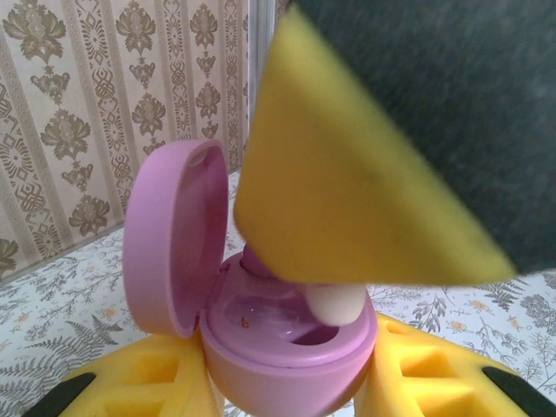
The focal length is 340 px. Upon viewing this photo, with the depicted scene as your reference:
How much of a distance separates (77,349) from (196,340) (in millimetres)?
376

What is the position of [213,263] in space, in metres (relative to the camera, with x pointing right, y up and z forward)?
(-0.019, -0.016, 0.097)

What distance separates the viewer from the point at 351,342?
0.065m

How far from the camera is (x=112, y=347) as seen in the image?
1.218ft

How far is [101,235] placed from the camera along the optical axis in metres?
0.567

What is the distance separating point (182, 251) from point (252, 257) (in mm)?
18

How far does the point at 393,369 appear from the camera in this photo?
6.4 centimetres

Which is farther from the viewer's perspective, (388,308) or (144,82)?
(144,82)

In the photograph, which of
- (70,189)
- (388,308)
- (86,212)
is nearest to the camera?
(388,308)

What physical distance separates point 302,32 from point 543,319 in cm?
55.2

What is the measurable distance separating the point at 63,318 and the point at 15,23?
0.356m

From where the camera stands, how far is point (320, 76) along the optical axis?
1.32 inches

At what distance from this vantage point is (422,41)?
0.031m

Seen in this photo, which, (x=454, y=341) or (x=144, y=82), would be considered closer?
(x=454, y=341)

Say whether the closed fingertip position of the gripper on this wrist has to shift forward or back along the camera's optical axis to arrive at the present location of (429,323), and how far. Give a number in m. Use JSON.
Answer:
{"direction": "forward", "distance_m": 0.329}

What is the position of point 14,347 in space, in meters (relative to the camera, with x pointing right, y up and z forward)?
(-0.291, -0.151, 0.366)

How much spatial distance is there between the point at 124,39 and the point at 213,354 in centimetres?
57.4

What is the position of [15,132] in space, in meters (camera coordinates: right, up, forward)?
(-0.344, 0.099, 0.433)

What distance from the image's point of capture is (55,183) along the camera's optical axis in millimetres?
494

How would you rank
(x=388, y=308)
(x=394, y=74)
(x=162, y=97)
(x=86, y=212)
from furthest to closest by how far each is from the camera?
1. (x=162, y=97)
2. (x=86, y=212)
3. (x=388, y=308)
4. (x=394, y=74)

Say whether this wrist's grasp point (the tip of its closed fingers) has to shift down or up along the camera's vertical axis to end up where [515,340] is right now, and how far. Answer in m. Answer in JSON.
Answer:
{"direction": "down", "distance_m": 0.125}

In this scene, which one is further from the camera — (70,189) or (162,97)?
(162,97)

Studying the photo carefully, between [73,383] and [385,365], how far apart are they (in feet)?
0.190

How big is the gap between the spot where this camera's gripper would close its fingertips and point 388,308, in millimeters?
387

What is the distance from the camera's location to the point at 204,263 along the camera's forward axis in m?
0.095

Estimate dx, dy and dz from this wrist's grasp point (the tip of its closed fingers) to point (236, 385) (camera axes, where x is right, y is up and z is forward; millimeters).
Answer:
(-10, 1, -31)

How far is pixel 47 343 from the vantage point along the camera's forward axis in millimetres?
371
